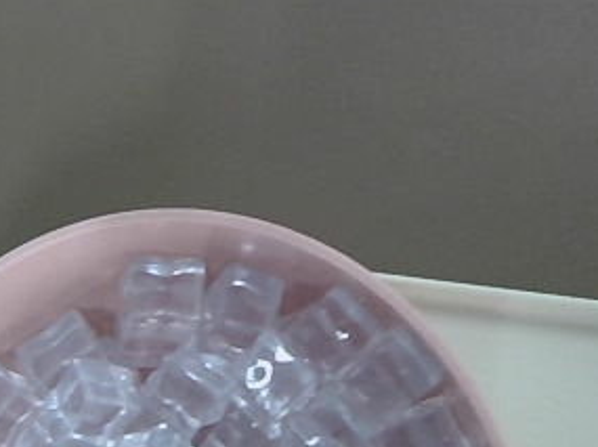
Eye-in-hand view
**Question:** please estimate depth for the spot at <242, 181>
I need it in centimetres.
**Answer:** About 37.1 cm.

**Question:** please estimate depth for the spot at <116, 22>
I need it in centimetres.
**Answer:** About 38.9 cm.

**Question:** please estimate depth for the spot at <183, 362>
I need it in centimetres.
**Answer:** About 30.0 cm.

**Question:** please estimate depth for the spot at <181, 183>
I need it in centimetres.
**Answer:** About 37.6 cm.

**Question:** please estimate depth for the spot at <215, 231>
I need it in centimetres.
**Answer:** About 27.3 cm.

